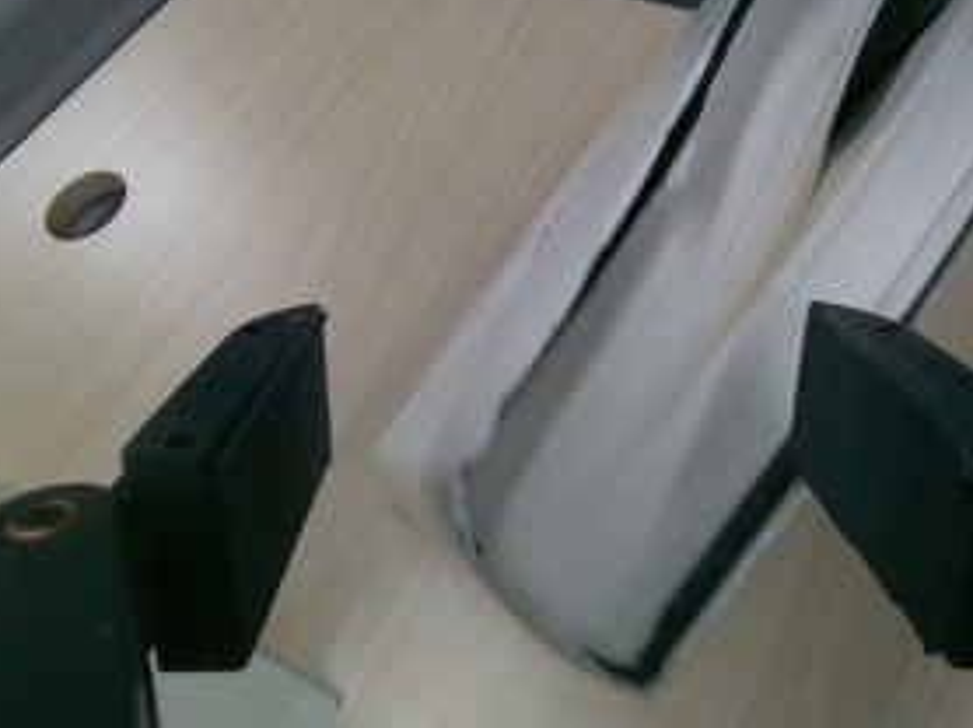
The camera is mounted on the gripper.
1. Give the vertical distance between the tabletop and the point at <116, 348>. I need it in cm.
0.0 centimeters
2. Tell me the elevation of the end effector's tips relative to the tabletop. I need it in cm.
18.8 centimeters
